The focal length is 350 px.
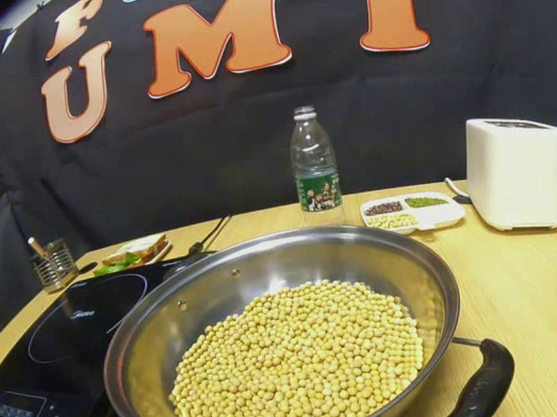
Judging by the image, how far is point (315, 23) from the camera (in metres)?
0.67

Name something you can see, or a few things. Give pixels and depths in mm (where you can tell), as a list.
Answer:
- pot [281,355]: 242 mm
- toaster [518,172]: 334 mm
- induction cooktop [62,355]

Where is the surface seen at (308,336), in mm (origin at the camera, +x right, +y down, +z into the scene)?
(21, 115, 255)

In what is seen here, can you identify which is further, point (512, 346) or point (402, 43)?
point (402, 43)

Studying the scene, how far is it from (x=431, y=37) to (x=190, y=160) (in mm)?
629

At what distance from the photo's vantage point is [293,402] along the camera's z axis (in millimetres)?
191

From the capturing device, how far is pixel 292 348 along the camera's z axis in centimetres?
24.6

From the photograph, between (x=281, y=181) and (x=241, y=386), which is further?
(x=281, y=181)

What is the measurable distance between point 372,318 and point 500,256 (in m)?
0.19

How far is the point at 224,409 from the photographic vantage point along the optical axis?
0.20m

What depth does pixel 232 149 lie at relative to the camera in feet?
2.58

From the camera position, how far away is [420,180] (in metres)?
0.73

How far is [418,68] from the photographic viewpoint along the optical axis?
66.0 cm

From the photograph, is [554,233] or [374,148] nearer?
[554,233]

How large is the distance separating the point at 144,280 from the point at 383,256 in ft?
0.97

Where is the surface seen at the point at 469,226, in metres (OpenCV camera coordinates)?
(0.258, 0.020, 0.417)

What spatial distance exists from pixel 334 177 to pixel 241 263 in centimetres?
19.3

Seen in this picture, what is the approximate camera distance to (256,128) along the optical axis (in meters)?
0.77
